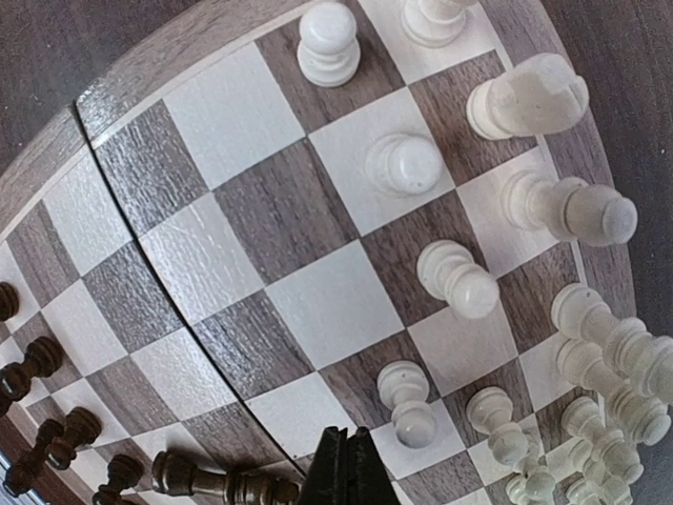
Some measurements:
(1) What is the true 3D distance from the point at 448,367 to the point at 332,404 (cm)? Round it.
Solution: roughly 4 cm
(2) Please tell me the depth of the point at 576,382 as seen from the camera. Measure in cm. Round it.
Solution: roughly 10 cm
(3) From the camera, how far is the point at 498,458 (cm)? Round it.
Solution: roughly 9 cm
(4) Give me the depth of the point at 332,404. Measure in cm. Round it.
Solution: roughly 11 cm
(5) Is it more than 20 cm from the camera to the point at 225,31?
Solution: no
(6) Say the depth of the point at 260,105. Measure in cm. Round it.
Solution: roughly 9 cm
